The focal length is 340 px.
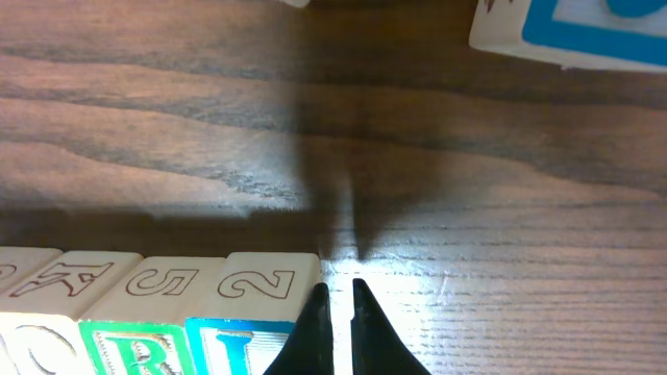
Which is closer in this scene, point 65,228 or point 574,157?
point 574,157

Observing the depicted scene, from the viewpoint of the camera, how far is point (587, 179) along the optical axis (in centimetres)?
9.0

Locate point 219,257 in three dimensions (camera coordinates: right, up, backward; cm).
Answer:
(-3.7, -2.4, -11.2)

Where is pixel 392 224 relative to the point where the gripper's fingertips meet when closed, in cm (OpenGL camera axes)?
(1.9, 2.3, -0.6)

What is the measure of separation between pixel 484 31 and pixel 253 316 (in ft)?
0.275

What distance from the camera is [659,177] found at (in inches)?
3.46

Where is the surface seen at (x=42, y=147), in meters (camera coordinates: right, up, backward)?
(-0.090, 0.012, -0.104)

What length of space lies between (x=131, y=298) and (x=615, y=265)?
0.457ft

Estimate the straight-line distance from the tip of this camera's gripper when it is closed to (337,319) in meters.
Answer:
0.024

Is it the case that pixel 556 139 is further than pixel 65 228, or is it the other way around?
pixel 65 228

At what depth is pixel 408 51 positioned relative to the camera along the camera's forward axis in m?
0.084

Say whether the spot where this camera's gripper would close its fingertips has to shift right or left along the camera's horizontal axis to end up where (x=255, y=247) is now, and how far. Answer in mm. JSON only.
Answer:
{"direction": "left", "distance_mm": 24}

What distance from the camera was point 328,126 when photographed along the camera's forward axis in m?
0.092

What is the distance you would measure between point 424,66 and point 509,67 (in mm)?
20

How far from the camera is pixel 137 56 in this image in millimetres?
91

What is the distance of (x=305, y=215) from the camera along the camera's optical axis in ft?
0.337

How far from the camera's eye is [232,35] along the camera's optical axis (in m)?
0.087

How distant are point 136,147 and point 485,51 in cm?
10.0

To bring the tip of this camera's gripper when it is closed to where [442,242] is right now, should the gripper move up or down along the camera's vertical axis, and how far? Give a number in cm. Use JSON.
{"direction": "up", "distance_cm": 1.8}

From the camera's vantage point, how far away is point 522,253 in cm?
10.0

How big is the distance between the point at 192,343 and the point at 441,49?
97 millimetres

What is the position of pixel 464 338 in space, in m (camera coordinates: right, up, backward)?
(0.045, -0.051, -0.113)

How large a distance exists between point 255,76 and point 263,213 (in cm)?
4.0

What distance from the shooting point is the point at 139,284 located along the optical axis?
100 millimetres

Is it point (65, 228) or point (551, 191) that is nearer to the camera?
point (551, 191)
